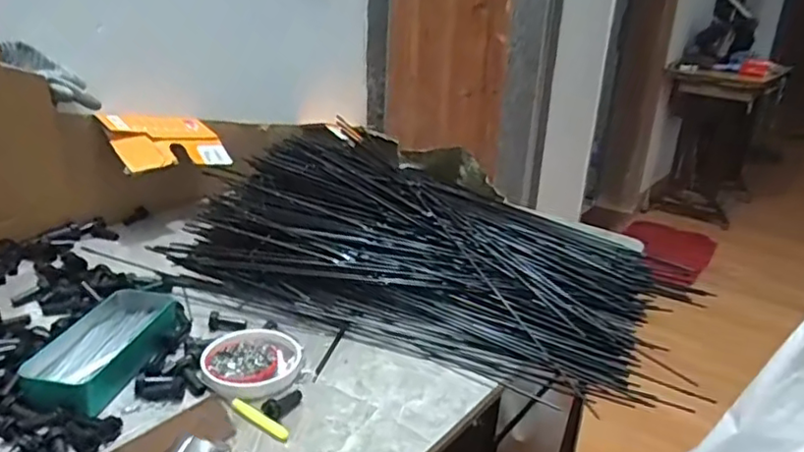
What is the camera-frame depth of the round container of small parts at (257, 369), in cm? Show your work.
Edges: (200, 364), (302, 364)
True span across the line of sight ≈ 9.6 cm
Span in pixels = 302 - 200 = 102 px
Focal length ≈ 610 px
Distance from the camera = focal length · true span / span in pixels = 610 · 9.6 / 102 = 57.4 cm
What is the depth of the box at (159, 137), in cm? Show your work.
Edges: (94, 115), (232, 163)
True span across the line of sight ≈ 20.6 cm
Span in pixels = √((232 - 94)² + (163 - 115)²) = 146 px
Distance from the camera = focal length · true span / span in pixels = 610 · 20.6 / 146 = 86.1 cm
